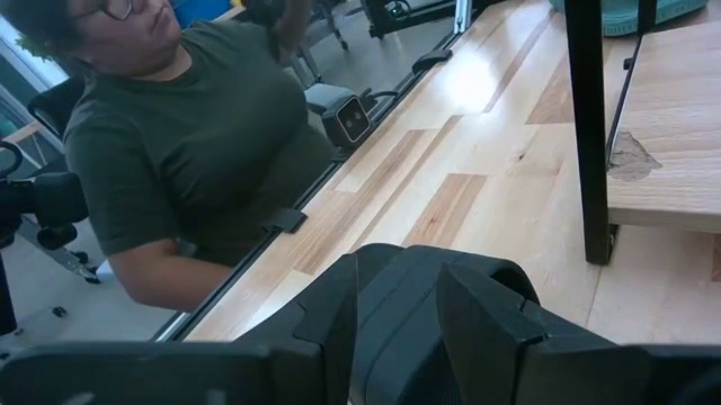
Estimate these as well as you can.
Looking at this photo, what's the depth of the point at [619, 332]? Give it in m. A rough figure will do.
Its depth is about 0.17 m.
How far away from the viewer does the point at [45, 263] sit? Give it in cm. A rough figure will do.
Somewhere near 314 cm.
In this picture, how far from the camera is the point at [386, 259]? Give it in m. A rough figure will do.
The point at [386, 259] sits about 0.23 m away.
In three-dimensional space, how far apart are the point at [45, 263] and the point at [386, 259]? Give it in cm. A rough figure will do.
I get 403 cm.
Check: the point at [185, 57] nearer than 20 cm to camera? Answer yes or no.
No
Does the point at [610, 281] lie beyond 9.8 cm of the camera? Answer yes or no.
Yes
